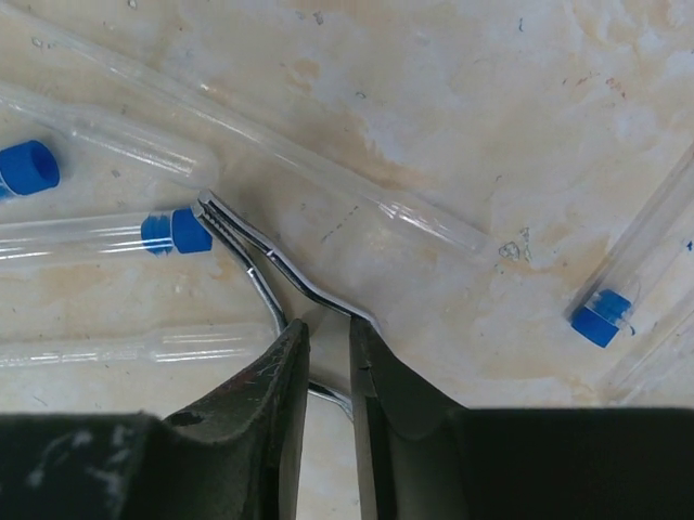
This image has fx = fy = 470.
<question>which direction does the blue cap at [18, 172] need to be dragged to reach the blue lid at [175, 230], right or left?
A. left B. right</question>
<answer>B. right</answer>
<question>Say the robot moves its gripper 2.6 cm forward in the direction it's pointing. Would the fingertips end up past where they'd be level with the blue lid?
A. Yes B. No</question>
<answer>A. Yes</answer>
